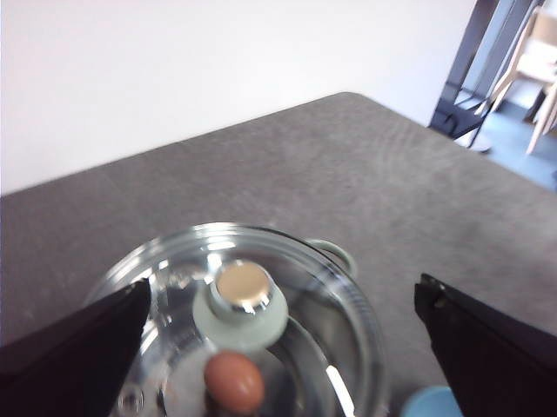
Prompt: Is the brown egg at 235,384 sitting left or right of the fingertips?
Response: Confirmed: left.

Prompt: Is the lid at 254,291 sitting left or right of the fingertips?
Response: Confirmed: left.

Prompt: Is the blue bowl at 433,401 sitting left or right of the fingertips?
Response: Confirmed: right.

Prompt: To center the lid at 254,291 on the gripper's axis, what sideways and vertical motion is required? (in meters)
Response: The alignment correction needed for the lid at 254,291 in gripper coordinates is 0.022 m to the left and 0.085 m down.

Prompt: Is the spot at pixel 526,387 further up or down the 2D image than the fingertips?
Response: In the 2D image, the spot at pixel 526,387 appears further down.

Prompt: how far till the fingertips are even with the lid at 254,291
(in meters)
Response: About 0.133 m.

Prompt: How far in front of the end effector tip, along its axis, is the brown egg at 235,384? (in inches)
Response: 6.0 in in the pointing direction.

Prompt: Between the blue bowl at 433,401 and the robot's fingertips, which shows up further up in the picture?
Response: The robot's fingertips are further up in the picture.

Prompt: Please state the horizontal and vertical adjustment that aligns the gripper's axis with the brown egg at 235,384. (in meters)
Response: Move 0.043 m to the left and 0.190 m down.

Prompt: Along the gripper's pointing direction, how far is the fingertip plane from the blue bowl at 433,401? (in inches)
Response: 6.8 in from the fingertips.

